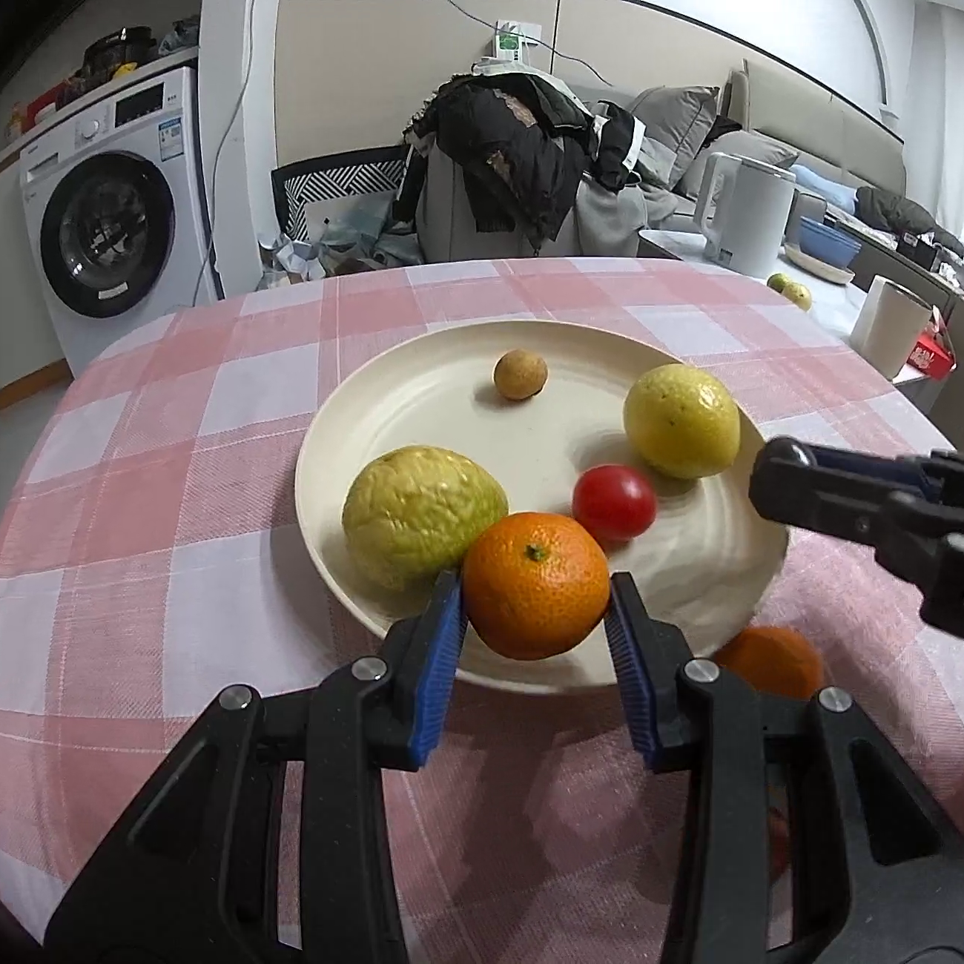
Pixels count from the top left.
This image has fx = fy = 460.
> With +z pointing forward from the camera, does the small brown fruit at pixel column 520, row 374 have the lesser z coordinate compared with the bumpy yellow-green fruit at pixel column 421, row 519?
no
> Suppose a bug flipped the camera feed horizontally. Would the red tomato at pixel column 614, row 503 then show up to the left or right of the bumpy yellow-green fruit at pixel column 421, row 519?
left
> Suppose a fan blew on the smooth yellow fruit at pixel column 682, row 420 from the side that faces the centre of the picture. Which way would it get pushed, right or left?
right
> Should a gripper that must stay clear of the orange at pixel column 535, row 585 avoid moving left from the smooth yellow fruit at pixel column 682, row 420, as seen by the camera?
yes
